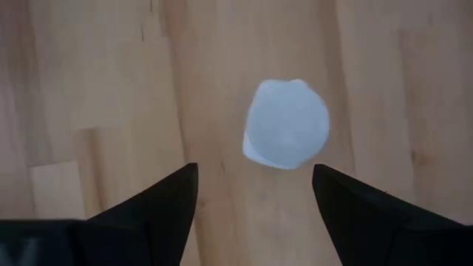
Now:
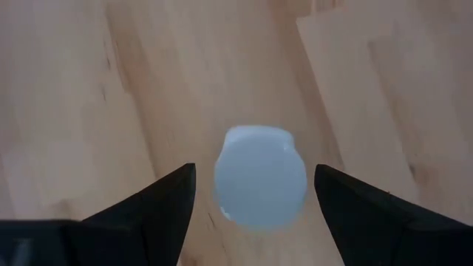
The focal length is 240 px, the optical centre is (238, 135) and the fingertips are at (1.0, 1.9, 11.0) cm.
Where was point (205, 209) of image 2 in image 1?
[219, 157]
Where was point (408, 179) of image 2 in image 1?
[407, 164]
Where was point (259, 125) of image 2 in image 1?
[283, 79]
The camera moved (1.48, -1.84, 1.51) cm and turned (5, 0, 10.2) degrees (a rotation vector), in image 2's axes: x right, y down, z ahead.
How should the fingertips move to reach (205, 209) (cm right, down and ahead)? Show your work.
Same point in image 1: (219, 157)
Lens distortion: small
With the camera's turn undone = (219, 157) rotated by (-5, 0, -10.2) degrees = (225, 181)
Shift in y = 181 - 209 = -28 px
Pixels from centre = 181 - 135 = 46 px
Depth = (focal length · move down - pixels from centre · move ahead) / shift = (240 · (-1.84) - 46 · 1.51) / (-28) = (-441.6 - 69.46) / (-28) = -511.06 / (-28) = 18.3 cm
Right of the camera = (x - centre x) · depth / focal length = (205 - 238) · 18.3 / 240 = -2.5 cm
Down from the camera = (y - centre y) · depth / focal length = (209 - 135) · 18.3 / 240 = 5.6 cm
Offset = (right, down, depth) - fingertips = (-2.5, 5.6, 18.3) - (1.0, 1.9, 11.0) = (-3.5, 3.7, 7.3) cm
Between the fingers? no
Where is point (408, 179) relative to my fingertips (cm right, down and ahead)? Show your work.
Same point in image 1: (407, 164)
Lens distortion: small, but the parallax is too slight for a reliable depth
Depth by eye ≈ 18.2 cm
Right of the camera ≈ 13.1 cm
Down from the camera ≈ 3.4 cm
Offset = (right, down, depth) - fingertips = (13.1, 3.4, 18.2) - (1.0, 1.9, 11.0) = (12.1, 1.5, 7.2) cm
Between the fingers? no
